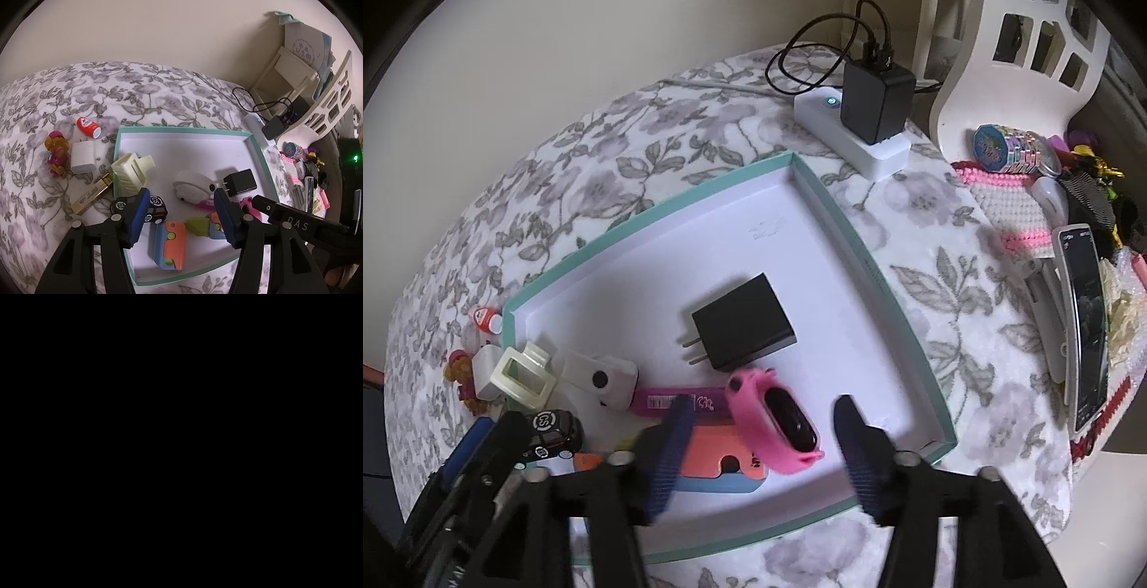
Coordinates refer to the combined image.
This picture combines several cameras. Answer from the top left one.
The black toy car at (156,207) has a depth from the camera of 156 mm.
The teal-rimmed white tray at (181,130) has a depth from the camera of 248 mm.
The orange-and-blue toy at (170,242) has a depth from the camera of 153 mm.
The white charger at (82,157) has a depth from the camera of 168 mm.
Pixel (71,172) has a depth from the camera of 173 mm.
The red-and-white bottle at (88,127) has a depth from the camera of 200 mm.
